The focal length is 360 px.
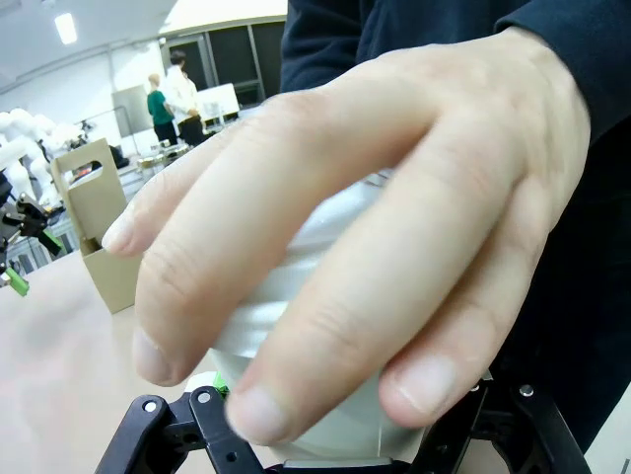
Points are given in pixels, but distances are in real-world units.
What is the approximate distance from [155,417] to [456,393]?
0.257 feet

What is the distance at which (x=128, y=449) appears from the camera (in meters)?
0.07

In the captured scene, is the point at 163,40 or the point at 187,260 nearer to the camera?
the point at 187,260

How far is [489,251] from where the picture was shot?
7.0cm

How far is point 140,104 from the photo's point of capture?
5.34 m

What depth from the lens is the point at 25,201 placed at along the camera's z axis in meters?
0.38

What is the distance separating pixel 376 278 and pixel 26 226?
519 millimetres

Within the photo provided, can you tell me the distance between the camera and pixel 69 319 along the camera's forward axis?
43.6cm

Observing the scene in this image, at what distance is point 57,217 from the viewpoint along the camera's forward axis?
1.80m

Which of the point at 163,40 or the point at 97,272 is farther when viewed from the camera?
the point at 163,40

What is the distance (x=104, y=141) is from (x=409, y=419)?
52.8cm

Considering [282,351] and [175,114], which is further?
[175,114]

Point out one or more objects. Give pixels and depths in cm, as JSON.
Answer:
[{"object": "cup", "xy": [338, 423], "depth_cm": 8.5}]

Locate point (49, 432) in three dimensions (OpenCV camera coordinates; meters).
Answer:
(-0.259, 0.182, 0.246)

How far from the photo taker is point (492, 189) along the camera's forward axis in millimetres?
63

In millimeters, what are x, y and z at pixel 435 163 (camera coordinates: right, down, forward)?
(23, -15, 64)

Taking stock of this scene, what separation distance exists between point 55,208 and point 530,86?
109.92 inches

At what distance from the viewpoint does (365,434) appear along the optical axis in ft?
0.29
